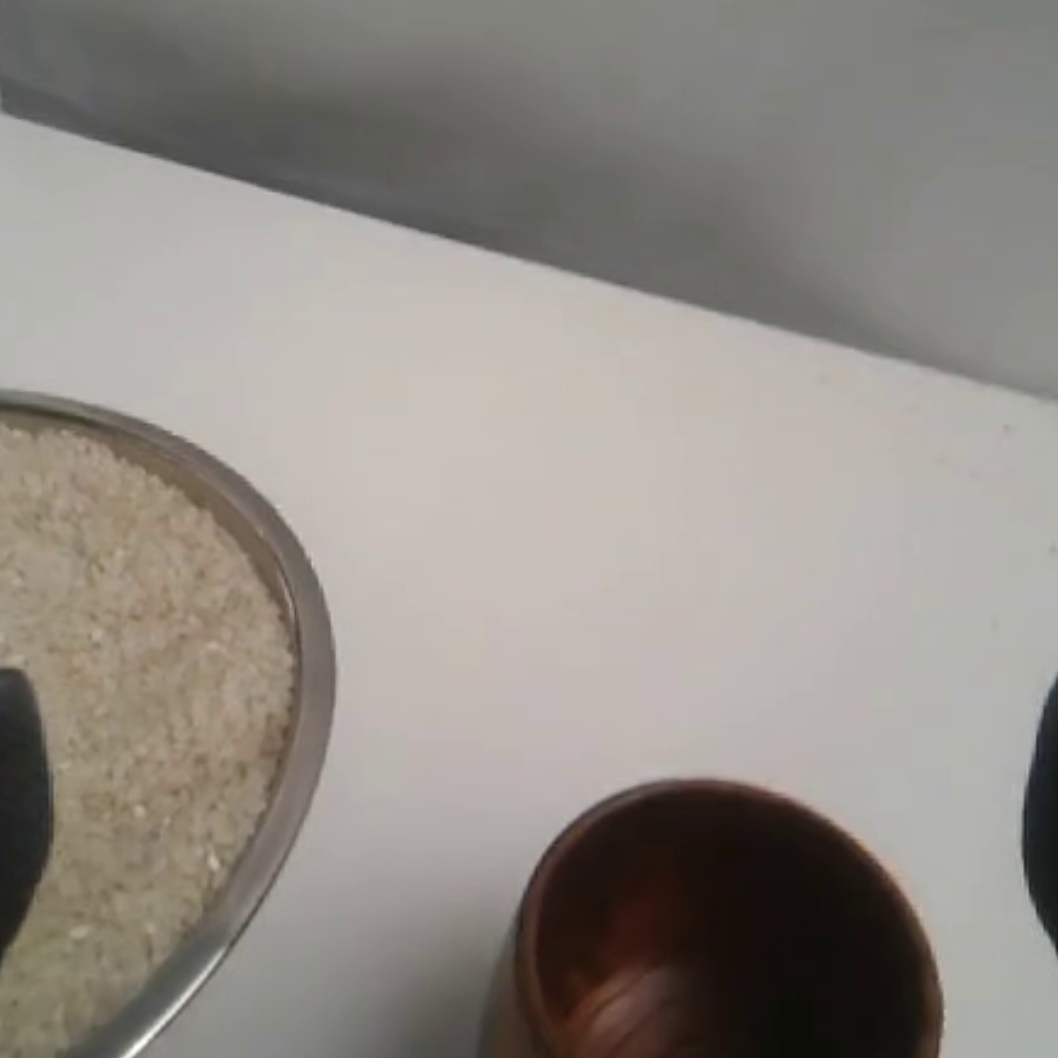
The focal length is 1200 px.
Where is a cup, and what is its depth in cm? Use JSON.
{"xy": [713, 957], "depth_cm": 23.0}
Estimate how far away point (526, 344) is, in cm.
45.1
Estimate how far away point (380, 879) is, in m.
0.279
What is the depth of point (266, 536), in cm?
31.1
